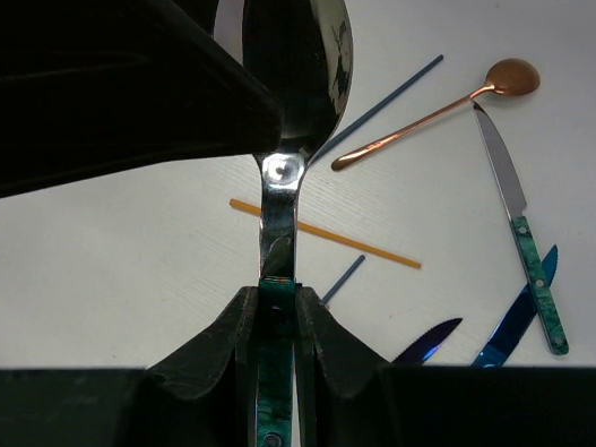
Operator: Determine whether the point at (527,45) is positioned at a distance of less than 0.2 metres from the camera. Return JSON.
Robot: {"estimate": false}
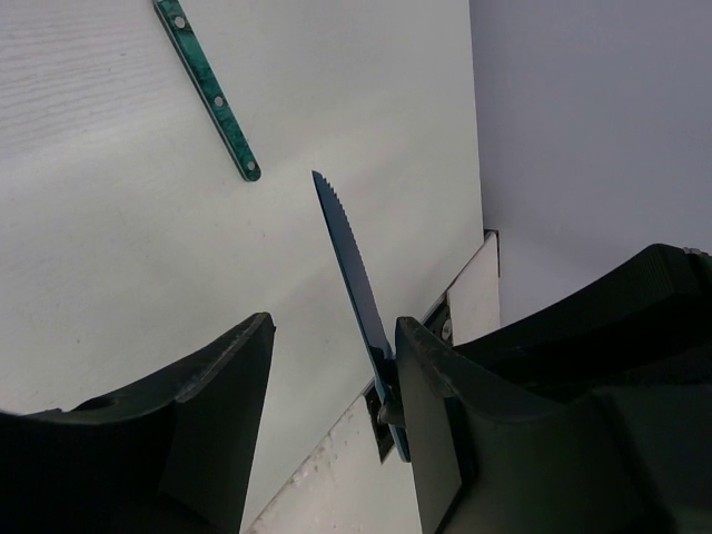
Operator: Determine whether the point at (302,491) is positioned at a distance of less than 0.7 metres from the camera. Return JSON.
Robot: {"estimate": true}
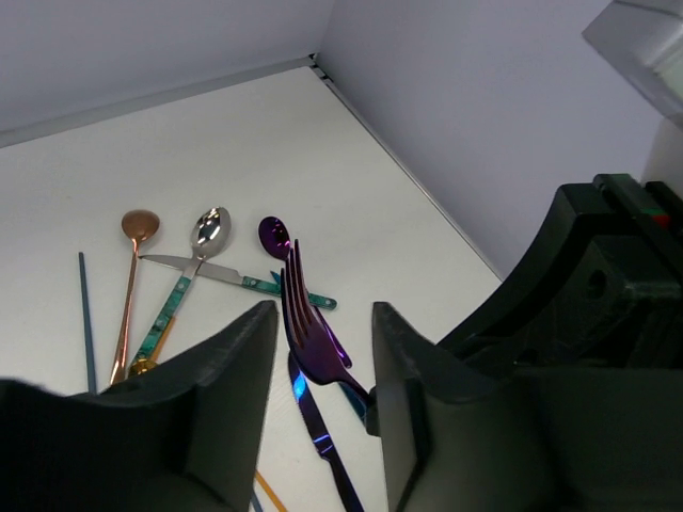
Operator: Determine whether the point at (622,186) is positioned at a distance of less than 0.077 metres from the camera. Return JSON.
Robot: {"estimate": false}
